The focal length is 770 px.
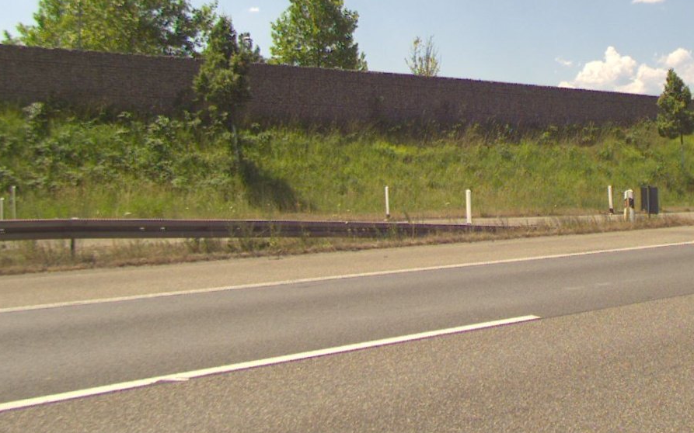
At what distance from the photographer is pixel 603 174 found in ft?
113

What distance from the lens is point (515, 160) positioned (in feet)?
110

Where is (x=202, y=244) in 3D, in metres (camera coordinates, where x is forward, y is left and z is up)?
(13.90, 2.44, -0.46)

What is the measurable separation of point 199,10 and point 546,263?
28.6 m

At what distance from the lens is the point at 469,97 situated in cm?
3552

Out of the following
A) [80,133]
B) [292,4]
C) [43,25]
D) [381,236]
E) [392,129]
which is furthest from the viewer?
[43,25]

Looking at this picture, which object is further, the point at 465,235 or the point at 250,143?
the point at 250,143

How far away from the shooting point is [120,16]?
34.5 m

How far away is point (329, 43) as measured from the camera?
42336 millimetres

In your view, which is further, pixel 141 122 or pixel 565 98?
pixel 565 98

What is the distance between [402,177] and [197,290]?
21.1m

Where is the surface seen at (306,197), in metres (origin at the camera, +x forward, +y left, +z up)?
(27.40, 1.34, 0.66)

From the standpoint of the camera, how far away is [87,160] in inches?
1048

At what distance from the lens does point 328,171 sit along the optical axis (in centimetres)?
2946

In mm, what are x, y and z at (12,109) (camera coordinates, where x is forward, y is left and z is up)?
(27601, 11034, 3526)

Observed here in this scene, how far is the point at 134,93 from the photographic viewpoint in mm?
29750

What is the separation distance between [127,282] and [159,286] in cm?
71

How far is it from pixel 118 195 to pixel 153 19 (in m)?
11.8

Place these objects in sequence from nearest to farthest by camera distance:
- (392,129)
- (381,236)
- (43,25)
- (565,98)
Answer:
(381,236), (392,129), (565,98), (43,25)

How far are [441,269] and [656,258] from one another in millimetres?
4141

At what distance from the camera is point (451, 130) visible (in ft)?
111

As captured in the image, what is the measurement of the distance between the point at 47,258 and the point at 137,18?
23.0 metres

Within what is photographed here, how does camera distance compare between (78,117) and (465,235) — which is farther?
(78,117)
